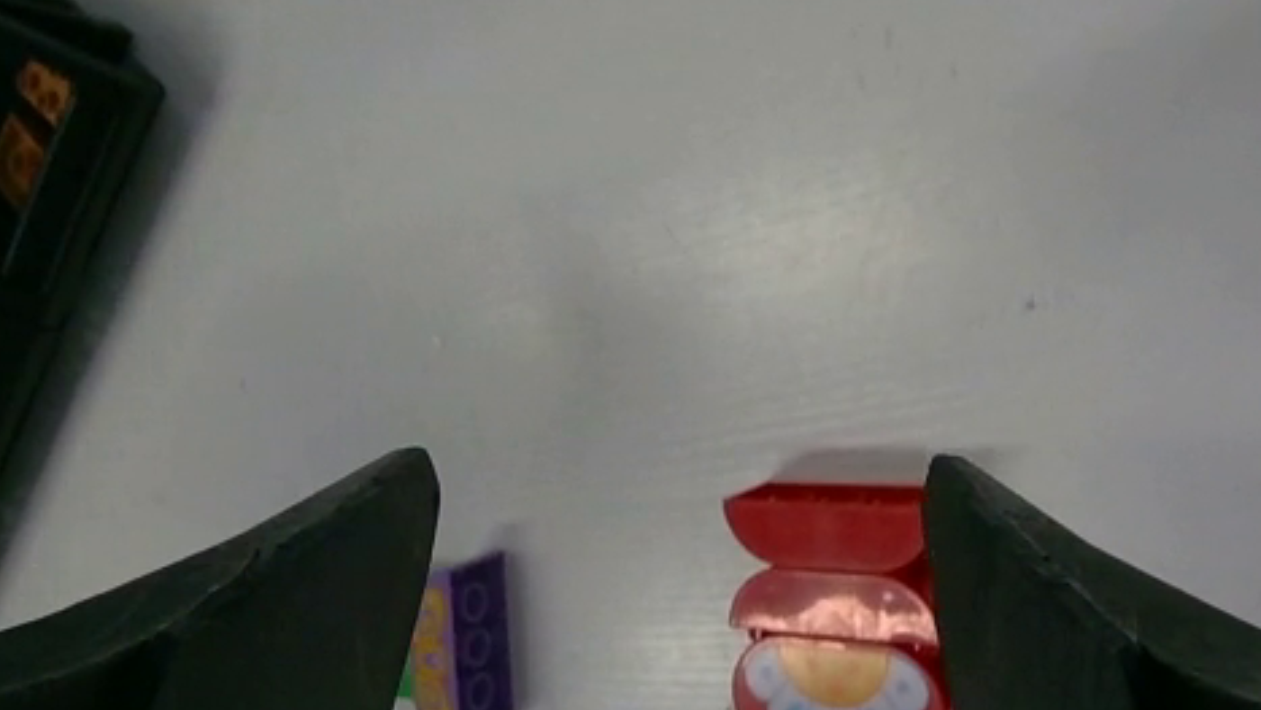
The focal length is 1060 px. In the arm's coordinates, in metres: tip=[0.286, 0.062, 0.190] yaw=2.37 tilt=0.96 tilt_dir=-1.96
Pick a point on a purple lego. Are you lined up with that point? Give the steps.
Purple lego: pixel (460, 654)
Where the gripper would land if lowered straight down: (986, 402)
Gap right in the image ≈ -0.172 m
Gap up in the image ≈ -0.091 m
Image right, in the arm's axes = (cos(yaw), sin(yaw)) = (cos(2.37), sin(2.37)) = (-0.717, 0.697)
Image up, in the arm's axes = (-sin(yaw), cos(yaw)) = (-0.697, -0.717)
Move = gap right × image right + gap up × image up = -0.172 × (-0.717, 0.697) + (-0.091) × (-0.697, -0.717) = (0.187, -0.055) m
New position = tip + move = (0.286, 0.062) + (0.187, -0.055) = (0.473, 0.007) m
Length of the move = √(0.187² + (-0.055)²) = 0.195 m
Lined up (within 0.02 m)? 0.195 ≥ 0.02, so no
